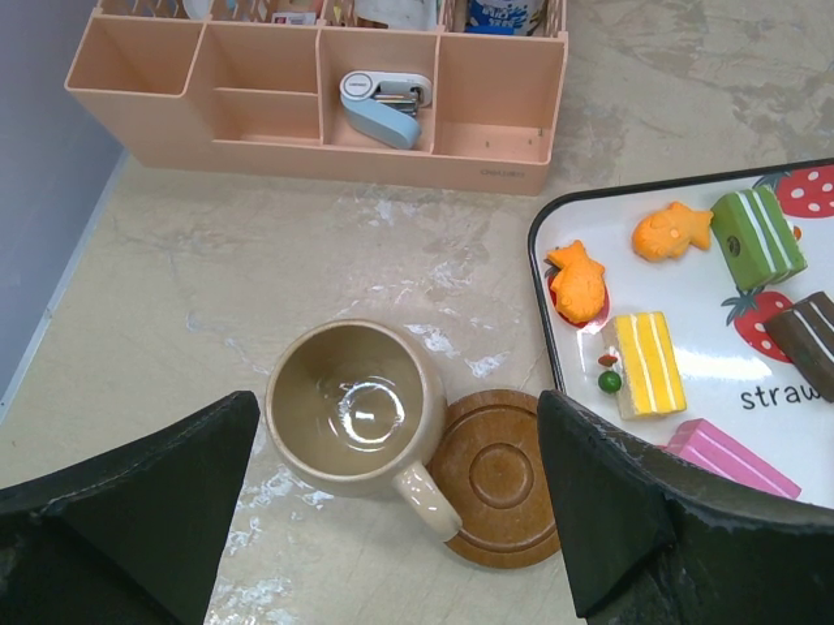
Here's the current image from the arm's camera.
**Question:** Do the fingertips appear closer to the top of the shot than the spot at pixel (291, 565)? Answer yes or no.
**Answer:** Yes.

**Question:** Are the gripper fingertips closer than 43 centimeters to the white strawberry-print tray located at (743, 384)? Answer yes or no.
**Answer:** Yes.

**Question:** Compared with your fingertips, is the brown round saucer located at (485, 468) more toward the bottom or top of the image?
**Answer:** Bottom.

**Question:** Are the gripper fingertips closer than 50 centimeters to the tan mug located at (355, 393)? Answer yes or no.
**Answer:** Yes.

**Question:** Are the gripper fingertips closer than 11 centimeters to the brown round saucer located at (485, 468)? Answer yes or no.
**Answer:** No.

